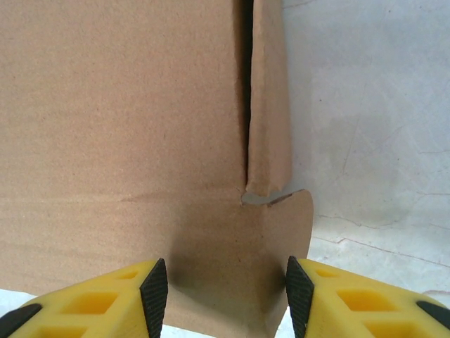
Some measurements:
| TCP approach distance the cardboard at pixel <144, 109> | 4.1 cm |
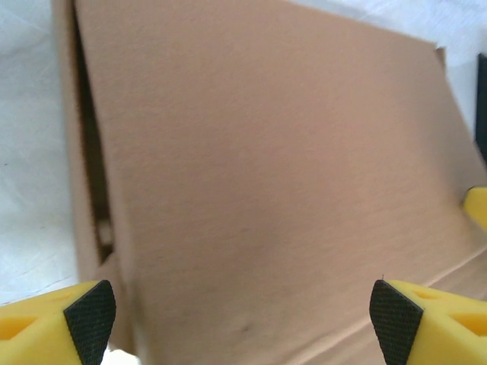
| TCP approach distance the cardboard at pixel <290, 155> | 9.2 cm |
